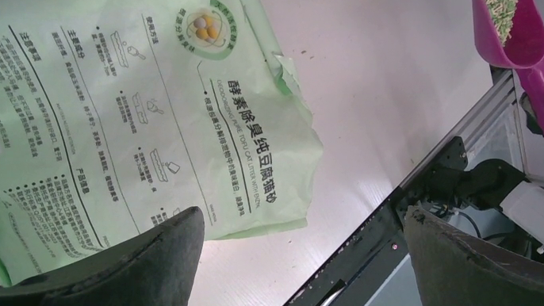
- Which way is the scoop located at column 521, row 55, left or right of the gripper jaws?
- Right
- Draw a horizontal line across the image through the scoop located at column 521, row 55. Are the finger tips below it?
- Yes
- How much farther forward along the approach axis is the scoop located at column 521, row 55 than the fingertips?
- 7.9 inches
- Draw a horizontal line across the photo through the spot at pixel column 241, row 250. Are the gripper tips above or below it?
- Above
